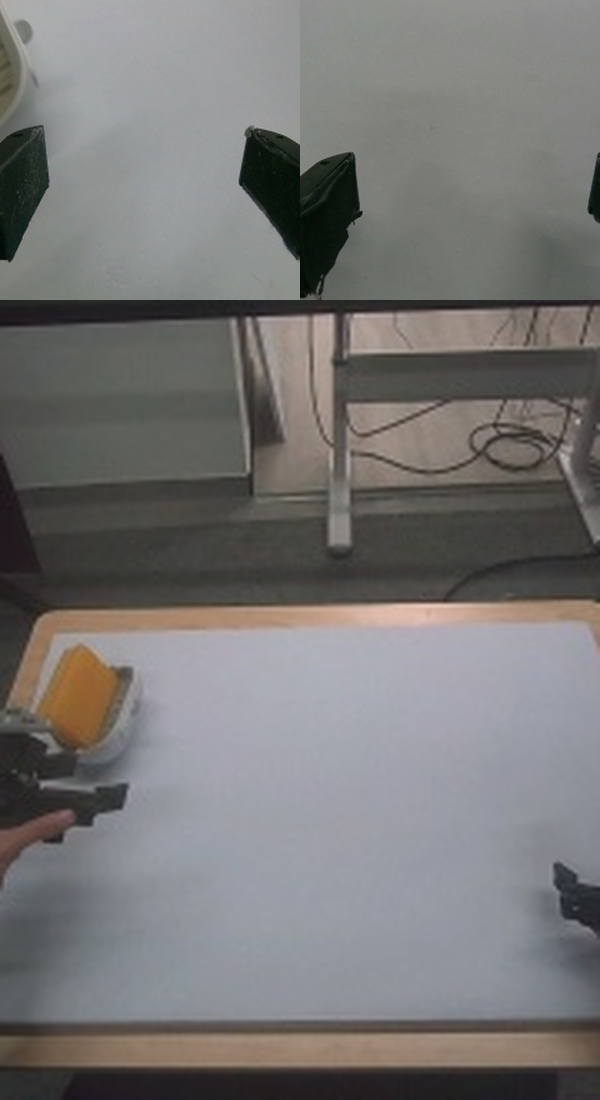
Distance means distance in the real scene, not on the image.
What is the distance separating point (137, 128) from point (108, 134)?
0.025 metres

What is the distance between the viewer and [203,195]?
0.212 m

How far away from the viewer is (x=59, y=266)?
0.164 meters

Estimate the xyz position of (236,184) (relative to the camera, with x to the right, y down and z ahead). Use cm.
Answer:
(6.9, 2.8, 22.5)

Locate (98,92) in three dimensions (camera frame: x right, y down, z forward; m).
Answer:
(-0.045, -0.050, 0.231)

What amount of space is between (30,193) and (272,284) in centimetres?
18.2

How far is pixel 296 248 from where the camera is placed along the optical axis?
0.082 metres

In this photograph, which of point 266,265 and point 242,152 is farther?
point 242,152

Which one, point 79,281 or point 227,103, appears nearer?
point 79,281

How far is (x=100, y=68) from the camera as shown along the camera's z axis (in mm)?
243

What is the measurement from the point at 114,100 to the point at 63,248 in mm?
125

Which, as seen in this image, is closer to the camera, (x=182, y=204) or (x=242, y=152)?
(x=182, y=204)

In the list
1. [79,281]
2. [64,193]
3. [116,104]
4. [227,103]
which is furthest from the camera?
[227,103]

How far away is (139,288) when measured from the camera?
17.1 centimetres

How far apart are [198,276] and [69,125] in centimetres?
14.4

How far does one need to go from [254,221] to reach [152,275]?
9.1cm

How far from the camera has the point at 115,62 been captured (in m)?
0.250

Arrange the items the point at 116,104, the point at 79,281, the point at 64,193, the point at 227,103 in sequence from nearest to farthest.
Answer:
the point at 79,281 < the point at 64,193 < the point at 116,104 < the point at 227,103

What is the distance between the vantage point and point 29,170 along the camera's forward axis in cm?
8.9

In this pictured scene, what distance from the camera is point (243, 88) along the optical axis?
0.276 m

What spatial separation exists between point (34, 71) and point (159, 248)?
17.5 centimetres

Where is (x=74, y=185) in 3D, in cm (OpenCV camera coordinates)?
(-5.4, 2.5, 18.9)

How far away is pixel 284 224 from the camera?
0.285 ft
